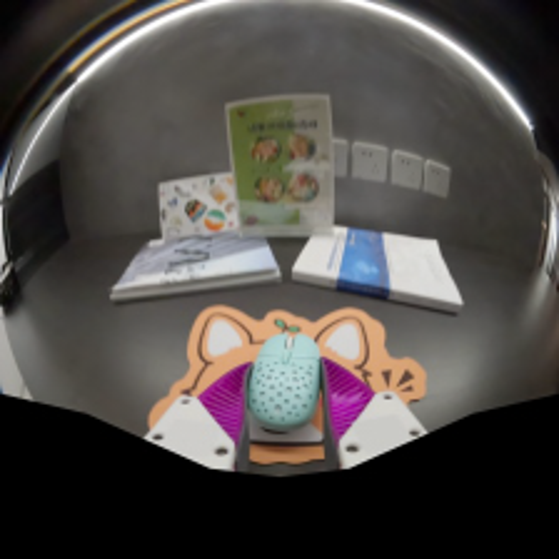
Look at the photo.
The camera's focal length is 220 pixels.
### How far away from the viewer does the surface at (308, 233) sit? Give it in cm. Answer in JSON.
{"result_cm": 47.3}

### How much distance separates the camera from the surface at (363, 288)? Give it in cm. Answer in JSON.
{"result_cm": 31.1}

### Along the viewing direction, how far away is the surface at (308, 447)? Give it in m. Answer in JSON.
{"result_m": 0.138}

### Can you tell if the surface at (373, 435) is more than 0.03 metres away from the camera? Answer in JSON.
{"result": true}

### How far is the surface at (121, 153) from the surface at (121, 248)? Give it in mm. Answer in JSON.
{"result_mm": 309}

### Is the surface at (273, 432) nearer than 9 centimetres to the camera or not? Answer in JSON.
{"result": false}

